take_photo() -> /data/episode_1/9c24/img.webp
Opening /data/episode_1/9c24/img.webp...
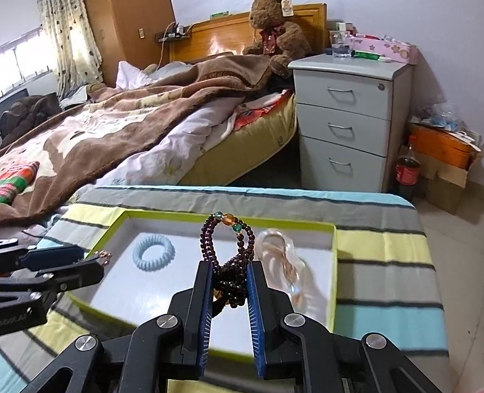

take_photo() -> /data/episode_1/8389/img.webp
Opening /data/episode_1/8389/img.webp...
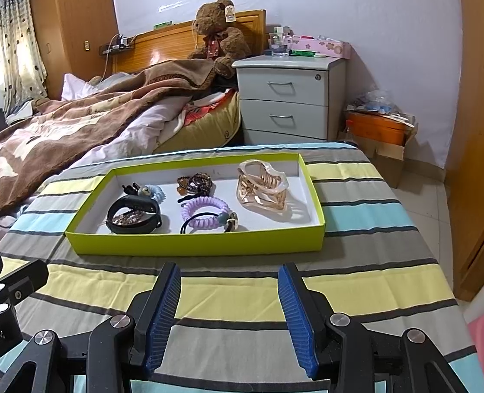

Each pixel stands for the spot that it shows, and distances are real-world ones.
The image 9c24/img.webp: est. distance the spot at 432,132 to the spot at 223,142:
81.9 centimeters.
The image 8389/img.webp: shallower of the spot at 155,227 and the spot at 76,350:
The spot at 76,350.
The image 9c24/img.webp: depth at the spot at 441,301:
19.7 centimeters.
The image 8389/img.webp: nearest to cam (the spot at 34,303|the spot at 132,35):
The spot at 34,303.
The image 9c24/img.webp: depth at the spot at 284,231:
29.0 centimeters.
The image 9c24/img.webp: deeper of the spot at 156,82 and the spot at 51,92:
The spot at 51,92.
